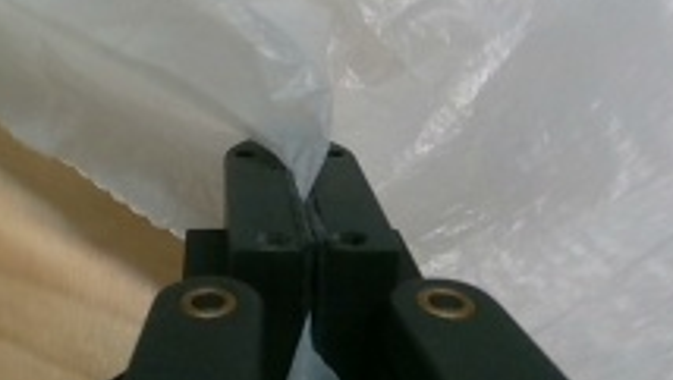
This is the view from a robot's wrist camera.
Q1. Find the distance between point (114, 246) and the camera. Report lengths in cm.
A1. 12.4 cm

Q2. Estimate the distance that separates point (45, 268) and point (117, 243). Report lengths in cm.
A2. 1.4 cm

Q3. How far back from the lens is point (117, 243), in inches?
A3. 4.9 in

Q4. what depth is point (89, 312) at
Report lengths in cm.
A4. 11.7 cm

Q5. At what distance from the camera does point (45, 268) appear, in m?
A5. 0.121 m

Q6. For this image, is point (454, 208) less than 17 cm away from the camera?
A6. yes

